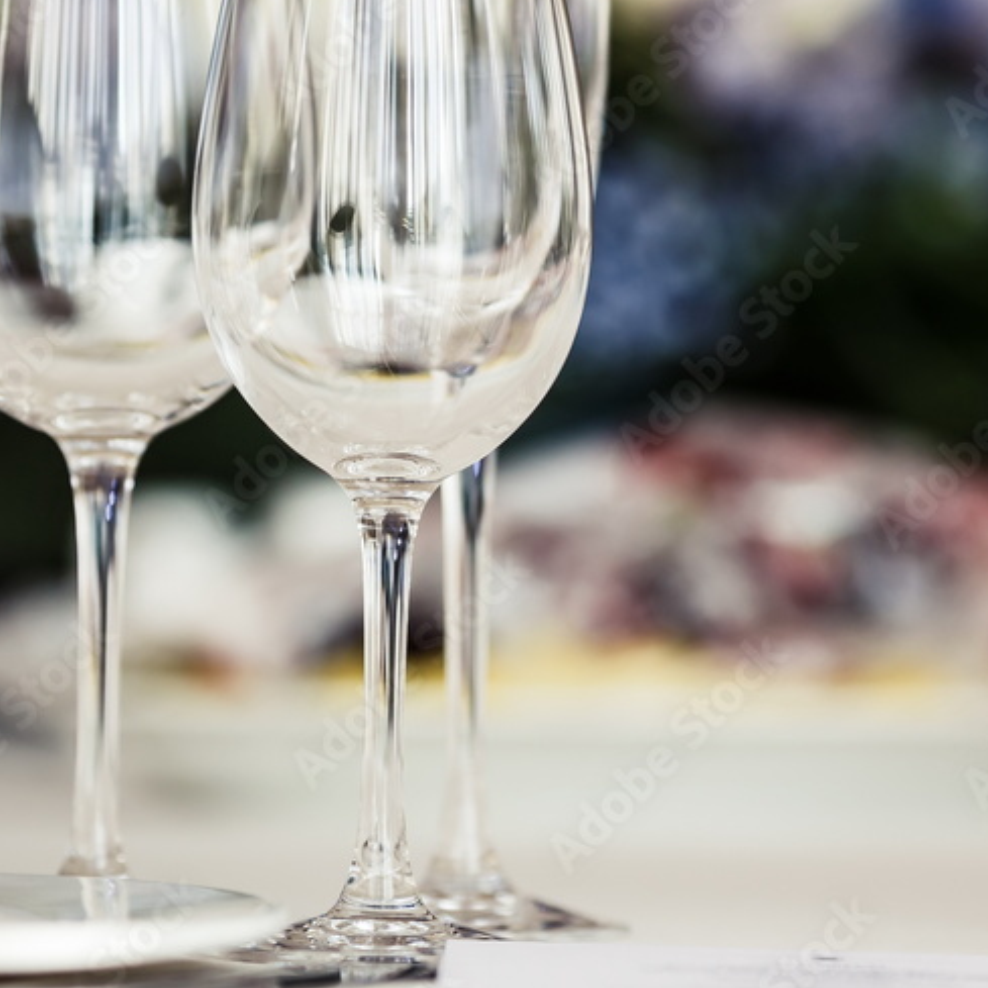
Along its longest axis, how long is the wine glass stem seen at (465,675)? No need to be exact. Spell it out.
nine centimetres
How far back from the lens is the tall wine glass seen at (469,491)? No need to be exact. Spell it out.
seventy-eight centimetres
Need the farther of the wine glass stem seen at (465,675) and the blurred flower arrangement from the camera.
the blurred flower arrangement
